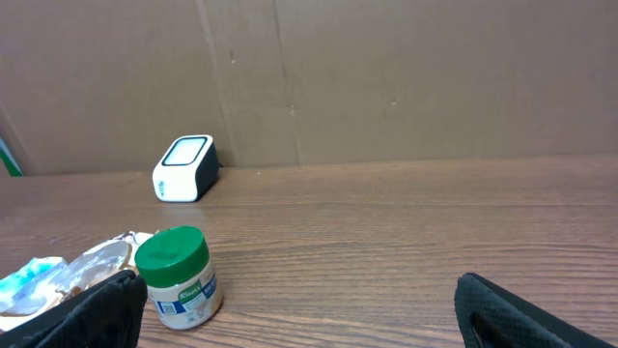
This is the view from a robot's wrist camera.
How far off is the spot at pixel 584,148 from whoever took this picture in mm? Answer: 539 millimetres.
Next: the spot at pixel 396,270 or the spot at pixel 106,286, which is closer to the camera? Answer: The spot at pixel 106,286.
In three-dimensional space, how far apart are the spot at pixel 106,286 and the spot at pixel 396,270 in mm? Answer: 323 millimetres.
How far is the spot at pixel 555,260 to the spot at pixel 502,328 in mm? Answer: 346 millimetres.
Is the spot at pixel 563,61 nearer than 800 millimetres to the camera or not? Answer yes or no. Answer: Yes.
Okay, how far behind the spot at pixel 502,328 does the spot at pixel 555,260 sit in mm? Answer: 260 millimetres.
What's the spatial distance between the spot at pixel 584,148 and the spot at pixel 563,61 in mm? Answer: 161 millimetres.
